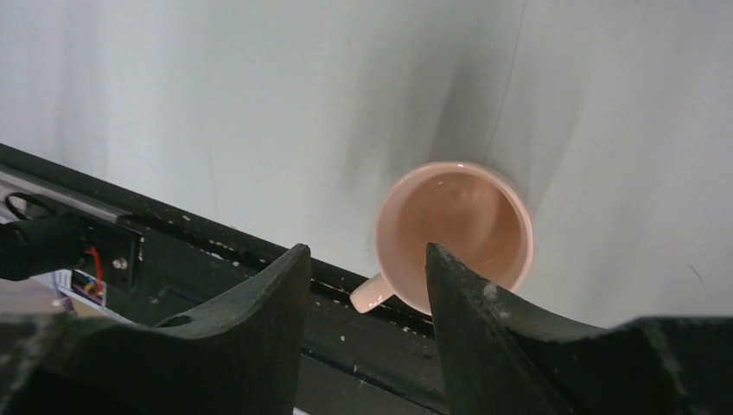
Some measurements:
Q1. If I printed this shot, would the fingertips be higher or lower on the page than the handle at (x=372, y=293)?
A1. higher

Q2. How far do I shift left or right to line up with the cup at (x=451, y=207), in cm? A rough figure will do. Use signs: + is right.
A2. 6

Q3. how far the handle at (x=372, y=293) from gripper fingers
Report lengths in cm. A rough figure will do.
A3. 9

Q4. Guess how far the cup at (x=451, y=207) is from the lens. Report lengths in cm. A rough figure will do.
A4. 28

